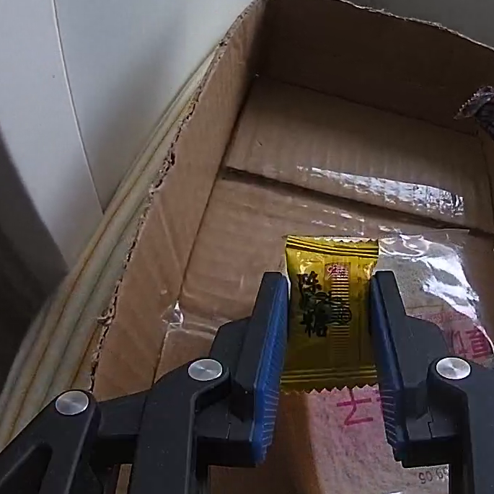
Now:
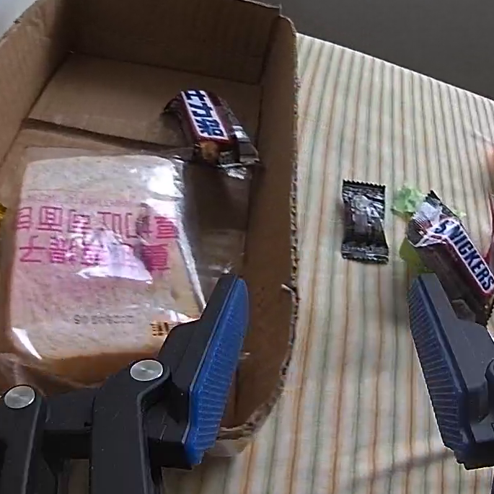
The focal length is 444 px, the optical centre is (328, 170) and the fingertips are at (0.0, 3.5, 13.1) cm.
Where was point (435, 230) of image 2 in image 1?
out of view
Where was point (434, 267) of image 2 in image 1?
out of view
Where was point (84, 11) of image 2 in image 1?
[280, 28]
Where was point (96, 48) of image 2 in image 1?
[289, 74]
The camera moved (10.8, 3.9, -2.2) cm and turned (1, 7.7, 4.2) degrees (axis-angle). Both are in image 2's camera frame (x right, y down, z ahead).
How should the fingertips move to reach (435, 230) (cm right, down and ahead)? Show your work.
Match in image 1: out of view, so can't triangulate
Estimated depth ≈ 23.2 cm
Right of the camera ≈ 5.8 cm
Down from the camera ≈ 3.2 cm
From the fingertips = (right, down, depth) − fingertips = (5.8, 3.2, 23.2) − (0.0, 3.5, 13.1) = (5.8, -0.3, 10.1) cm
Would the fingertips close on that exact spot? no
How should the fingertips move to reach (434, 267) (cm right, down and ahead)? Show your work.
Match in image 1: out of view, so can't triangulate
Estimated depth ≈ 23.0 cm
Right of the camera ≈ 5.7 cm
Down from the camera ≈ 5.2 cm
From the fingertips = (right, down, depth) − fingertips = (5.7, 5.2, 23.0) − (0.0, 3.5, 13.1) = (5.7, 1.7, 9.9) cm
Would the fingertips close on that exact spot? no
